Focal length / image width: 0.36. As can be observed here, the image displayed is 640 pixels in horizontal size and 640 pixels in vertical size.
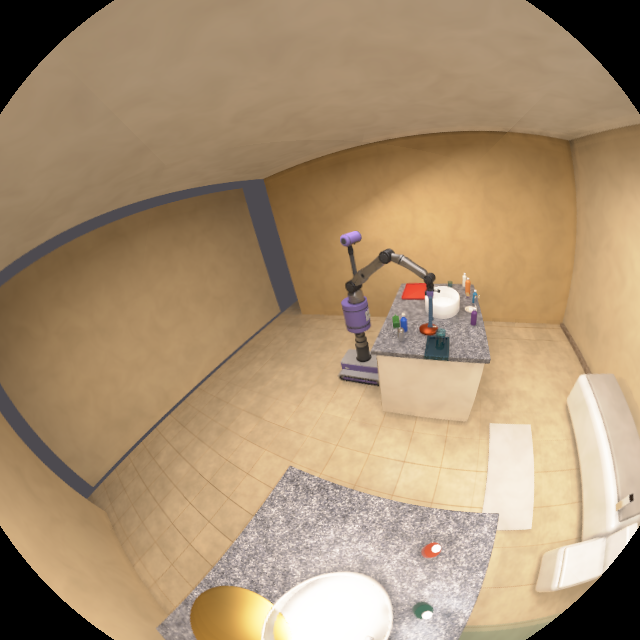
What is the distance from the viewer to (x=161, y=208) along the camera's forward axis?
272.3cm

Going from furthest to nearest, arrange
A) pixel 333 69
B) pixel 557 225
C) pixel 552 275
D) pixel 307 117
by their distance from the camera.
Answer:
pixel 552 275, pixel 557 225, pixel 307 117, pixel 333 69

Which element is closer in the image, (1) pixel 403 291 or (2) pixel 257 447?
(2) pixel 257 447

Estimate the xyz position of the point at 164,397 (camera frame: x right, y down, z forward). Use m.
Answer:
(-2.506, 1.249, 2.959)

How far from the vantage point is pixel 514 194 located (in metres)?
1.997

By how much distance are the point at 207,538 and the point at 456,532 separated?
2093 millimetres

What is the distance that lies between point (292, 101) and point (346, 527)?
255.3 cm

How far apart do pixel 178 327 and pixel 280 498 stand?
3.201m

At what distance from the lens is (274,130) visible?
1.576 m

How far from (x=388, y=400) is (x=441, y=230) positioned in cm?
247.6

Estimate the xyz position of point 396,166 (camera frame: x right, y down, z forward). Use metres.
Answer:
(1.098, -2.202, 2.652)

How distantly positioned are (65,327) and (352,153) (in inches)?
186.05

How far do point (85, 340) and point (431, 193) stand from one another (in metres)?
5.169

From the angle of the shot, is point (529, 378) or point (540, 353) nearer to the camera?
point (529, 378)

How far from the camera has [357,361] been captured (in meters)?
2.824

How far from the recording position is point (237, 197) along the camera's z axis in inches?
158.87

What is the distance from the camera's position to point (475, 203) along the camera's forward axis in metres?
2.386

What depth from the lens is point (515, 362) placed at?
2.207 m

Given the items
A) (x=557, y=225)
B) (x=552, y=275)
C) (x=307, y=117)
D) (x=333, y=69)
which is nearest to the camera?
(x=333, y=69)

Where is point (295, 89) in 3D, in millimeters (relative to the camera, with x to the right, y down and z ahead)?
(-157, -1476, 930)

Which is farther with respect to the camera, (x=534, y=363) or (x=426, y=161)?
(x=426, y=161)

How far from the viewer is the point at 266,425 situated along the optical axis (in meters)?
2.501

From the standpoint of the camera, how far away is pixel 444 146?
2.164 metres
